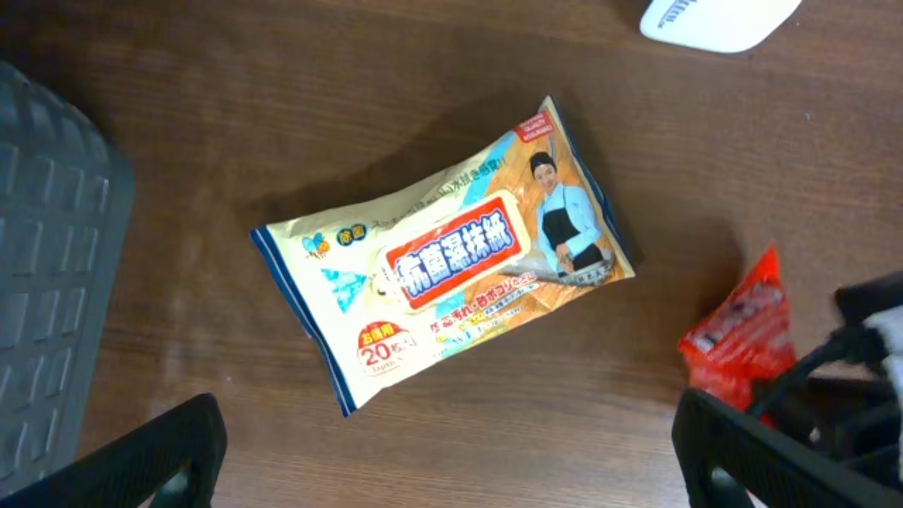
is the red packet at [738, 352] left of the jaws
No.

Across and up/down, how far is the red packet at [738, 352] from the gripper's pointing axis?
The gripper should go 7.3 inches right and 4.5 inches down.

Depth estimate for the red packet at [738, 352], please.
Looks like 11.6 inches.

